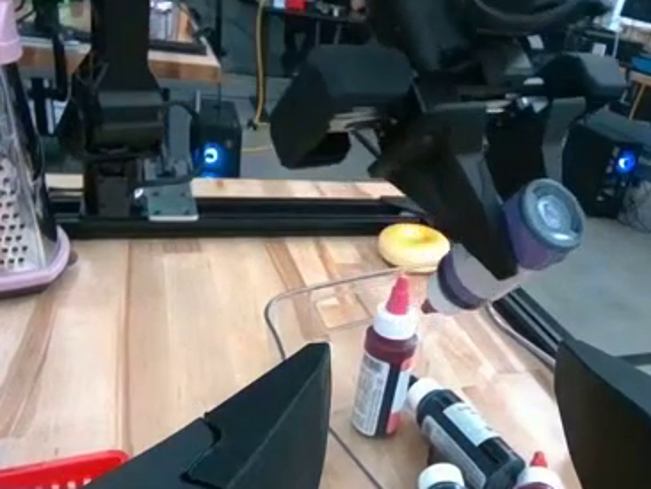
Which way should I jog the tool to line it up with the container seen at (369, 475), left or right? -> left
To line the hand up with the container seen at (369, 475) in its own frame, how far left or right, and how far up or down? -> left by 3.3 cm; down by 20.2 cm
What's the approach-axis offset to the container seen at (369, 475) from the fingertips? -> 21.9 cm
